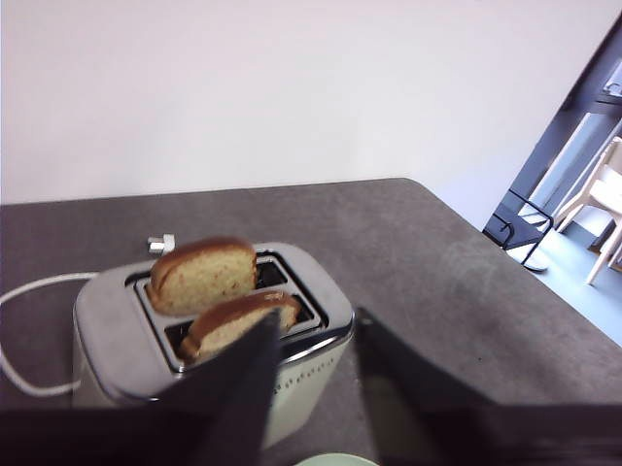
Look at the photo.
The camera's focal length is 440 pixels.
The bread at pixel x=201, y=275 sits 40.8 cm from the camera.
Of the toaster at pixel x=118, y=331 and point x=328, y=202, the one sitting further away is point x=328, y=202.
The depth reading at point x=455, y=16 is 95.6 cm.
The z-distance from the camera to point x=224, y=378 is 8.9 cm.
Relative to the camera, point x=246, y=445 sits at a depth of 9.4 cm.
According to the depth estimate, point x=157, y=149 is 77.0 cm from the camera.
